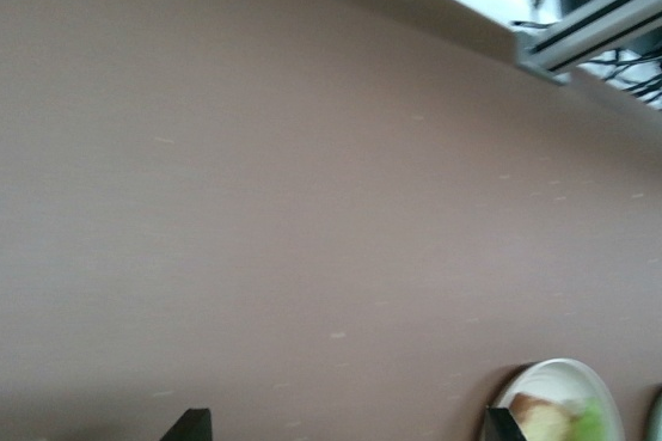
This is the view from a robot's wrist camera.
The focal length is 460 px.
the sandwich lateral side relative to the gripper: Right.
forward gap from the jaw tips along the approach axis to the sandwich: 21.9 cm.
